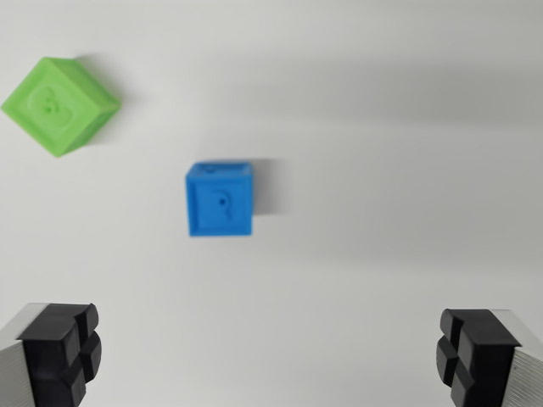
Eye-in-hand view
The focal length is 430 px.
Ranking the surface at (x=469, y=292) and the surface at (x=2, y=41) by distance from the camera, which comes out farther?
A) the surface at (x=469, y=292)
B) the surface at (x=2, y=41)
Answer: A
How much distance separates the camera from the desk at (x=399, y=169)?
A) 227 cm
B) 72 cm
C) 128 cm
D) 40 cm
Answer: D
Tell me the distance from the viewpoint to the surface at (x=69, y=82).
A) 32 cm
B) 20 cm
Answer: A
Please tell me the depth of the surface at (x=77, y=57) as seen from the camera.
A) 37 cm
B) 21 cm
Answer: A
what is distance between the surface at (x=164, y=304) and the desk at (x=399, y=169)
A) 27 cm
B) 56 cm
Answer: A
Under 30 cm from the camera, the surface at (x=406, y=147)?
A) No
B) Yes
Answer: A
